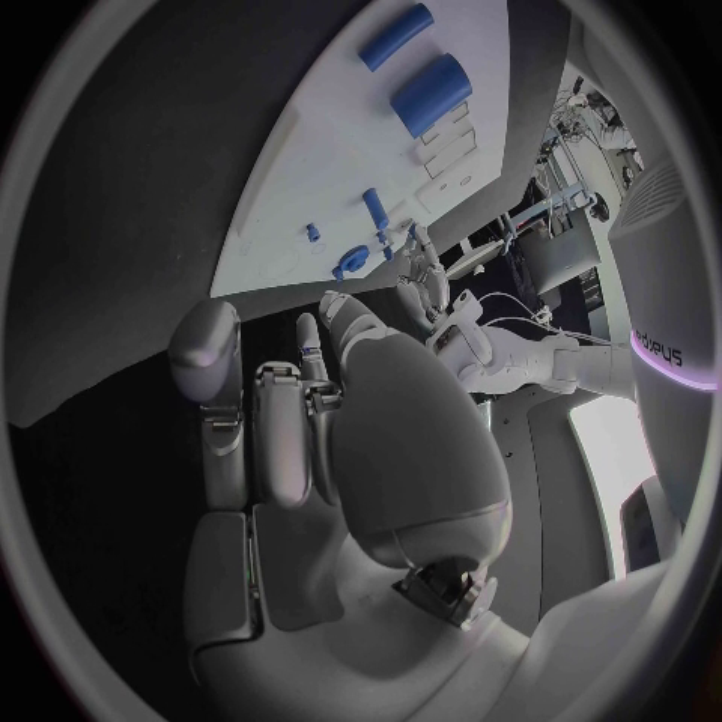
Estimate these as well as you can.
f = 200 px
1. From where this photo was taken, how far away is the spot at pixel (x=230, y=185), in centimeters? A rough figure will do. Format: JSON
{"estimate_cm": 12}
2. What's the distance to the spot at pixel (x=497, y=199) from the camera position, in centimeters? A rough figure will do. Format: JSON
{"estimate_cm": 41}
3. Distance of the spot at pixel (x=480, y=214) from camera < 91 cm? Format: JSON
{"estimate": true}
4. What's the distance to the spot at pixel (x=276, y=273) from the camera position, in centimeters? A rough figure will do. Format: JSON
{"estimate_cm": 28}
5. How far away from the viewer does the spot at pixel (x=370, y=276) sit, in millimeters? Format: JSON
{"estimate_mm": 582}
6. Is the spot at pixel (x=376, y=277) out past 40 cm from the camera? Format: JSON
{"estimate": true}
